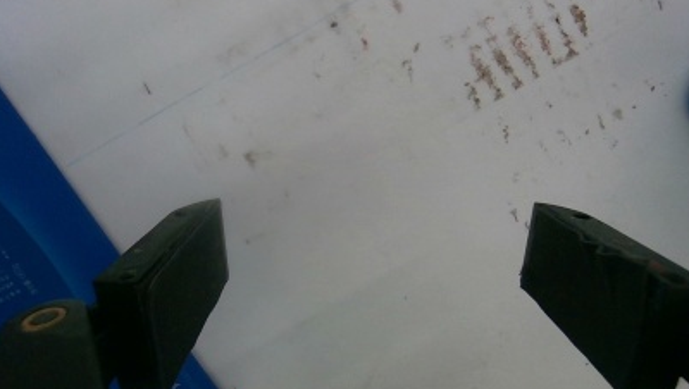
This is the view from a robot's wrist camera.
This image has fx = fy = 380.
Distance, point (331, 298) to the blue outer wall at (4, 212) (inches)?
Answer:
Around 5.7 in.
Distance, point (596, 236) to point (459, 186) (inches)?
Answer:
Around 4.9 in.
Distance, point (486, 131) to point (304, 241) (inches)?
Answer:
Around 4.4 in.
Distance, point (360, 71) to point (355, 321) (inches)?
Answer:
Around 5.2 in.
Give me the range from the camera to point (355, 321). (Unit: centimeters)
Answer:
Somewhere near 20.6 cm.
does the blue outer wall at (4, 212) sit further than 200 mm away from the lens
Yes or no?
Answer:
no
